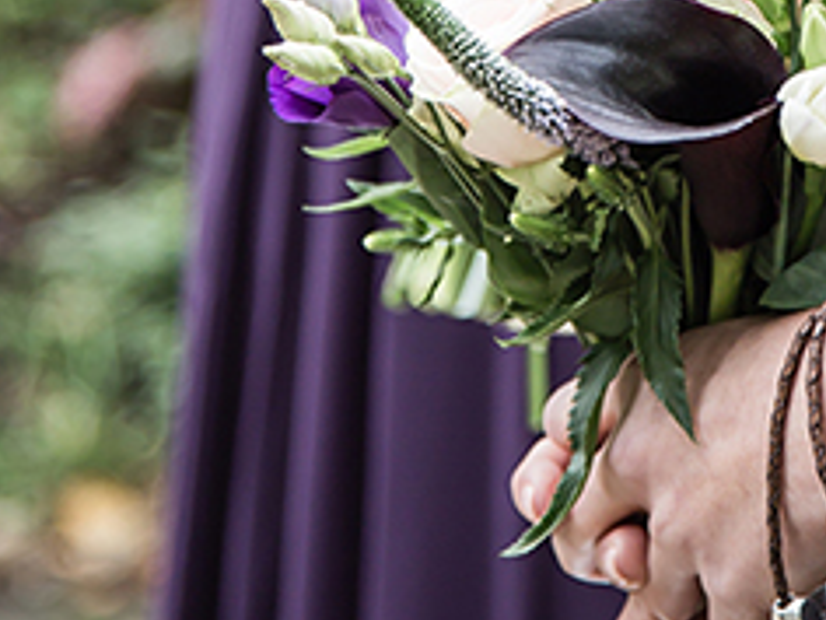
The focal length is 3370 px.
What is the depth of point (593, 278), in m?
0.72
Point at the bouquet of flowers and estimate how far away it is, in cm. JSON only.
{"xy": [638, 96], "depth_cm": 67.6}
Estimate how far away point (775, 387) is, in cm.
69.5
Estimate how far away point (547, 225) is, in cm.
70.4
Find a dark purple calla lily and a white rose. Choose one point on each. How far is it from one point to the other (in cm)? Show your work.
Dark purple calla lily: at (673, 96), depth ≈ 68.2 cm
White rose: at (498, 22), depth ≈ 69.3 cm
Offset across the image ≈ 3.9 cm
Depth offset = 69.3 - 68.2 = 1.1 cm
Distance = √(offset across the image² + depth offset²) = √(3.9² + 1.1²) = 4.1 cm
